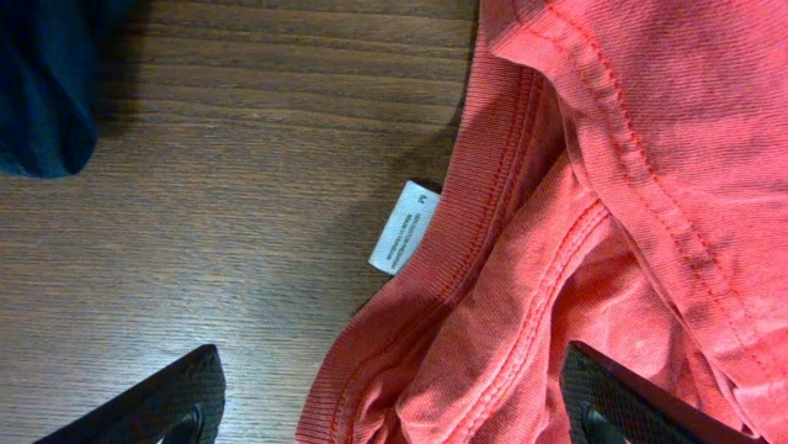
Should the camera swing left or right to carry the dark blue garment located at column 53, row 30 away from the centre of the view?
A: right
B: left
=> A: right
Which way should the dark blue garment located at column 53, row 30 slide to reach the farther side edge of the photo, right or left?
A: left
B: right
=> B: right
